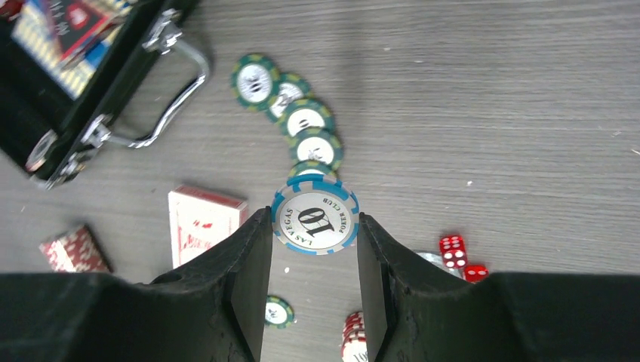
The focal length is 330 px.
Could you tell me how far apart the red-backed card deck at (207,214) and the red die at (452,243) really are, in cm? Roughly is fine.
I'd say 20 cm.

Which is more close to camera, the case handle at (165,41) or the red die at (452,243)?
The case handle is closest.

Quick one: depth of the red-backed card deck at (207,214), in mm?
It's about 276 mm away.

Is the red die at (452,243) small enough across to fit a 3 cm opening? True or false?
True

